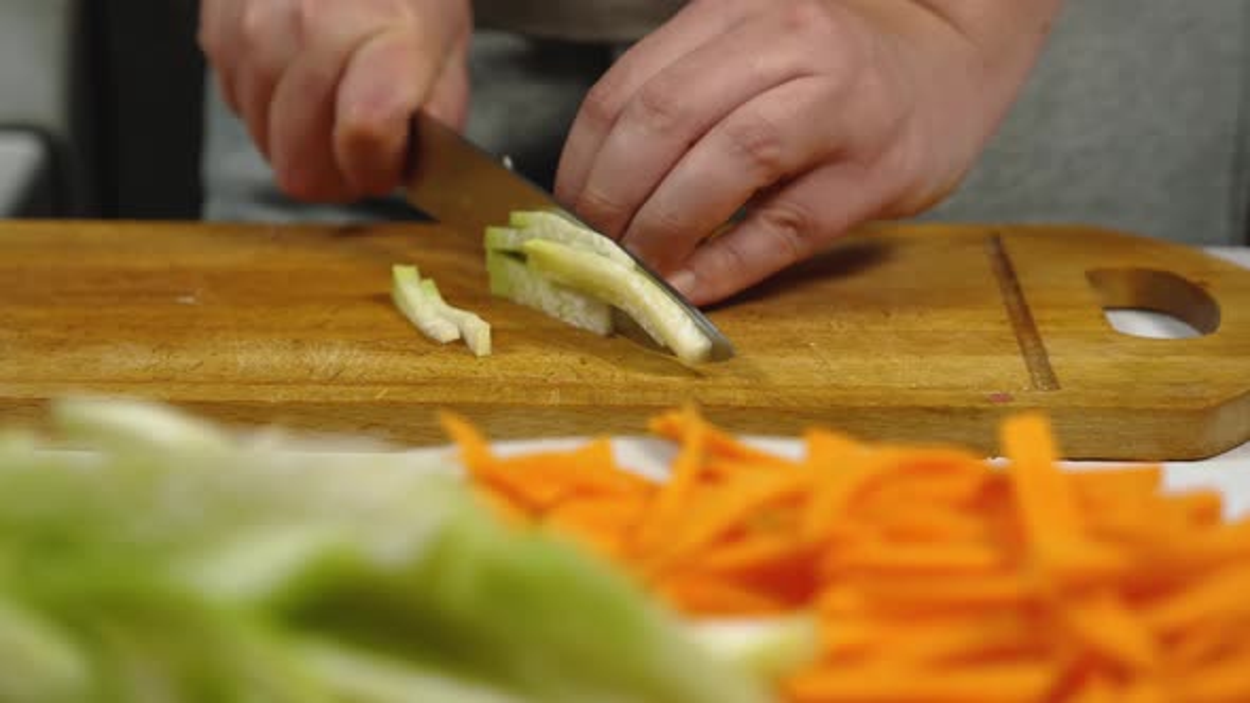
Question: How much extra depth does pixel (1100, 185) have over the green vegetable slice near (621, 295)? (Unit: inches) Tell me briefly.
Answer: 16.6 inches farther.

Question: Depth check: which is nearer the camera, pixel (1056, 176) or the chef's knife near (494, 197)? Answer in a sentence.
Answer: The nearer one is the chef's knife near (494, 197).

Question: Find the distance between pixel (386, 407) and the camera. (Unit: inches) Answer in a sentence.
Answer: It's roughly 34.2 inches from the lens.

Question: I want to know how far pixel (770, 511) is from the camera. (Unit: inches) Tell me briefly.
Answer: About 26.8 inches from the camera.

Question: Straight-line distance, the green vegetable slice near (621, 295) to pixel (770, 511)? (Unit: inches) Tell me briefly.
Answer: Roughly 9.6 inches.

